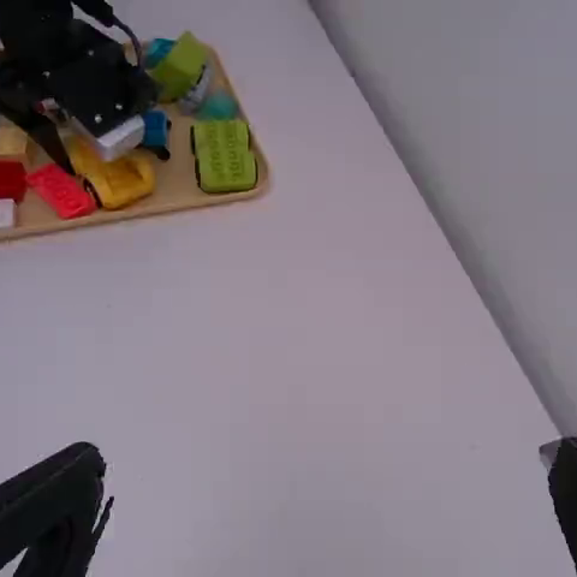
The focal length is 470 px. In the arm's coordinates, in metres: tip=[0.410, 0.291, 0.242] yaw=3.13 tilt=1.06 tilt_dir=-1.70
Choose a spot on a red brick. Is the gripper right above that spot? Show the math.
Red brick: at (59, 189)
Where the gripper would land: (250, 567)
Gap right in the image ≈ -0.205 m
Gap up in the image ≈ 0.300 m
Image right, in the arm's axes = (cos(yaw), sin(yaw)) = (cos(3.13), sin(3.13)) = (-1.000, 0.012)
Image up, in the arm's axes = (-sin(yaw), cos(yaw)) = (-0.012, -1.000)
Move = gap right · image right + gap up · image up = -0.205 · (-1.000, 0.012) + 0.300 · (-0.012, -1.000) = (0.201, -0.302) m
Goal = tip + move = (0.410, 0.291) + (0.201, -0.302) = (0.611, -0.011) m
Length of the move = √(0.201² + (-0.302)²) = 0.363 m
Lined up (within 0.02 m)? 0.363 ≥ 0.02, so no
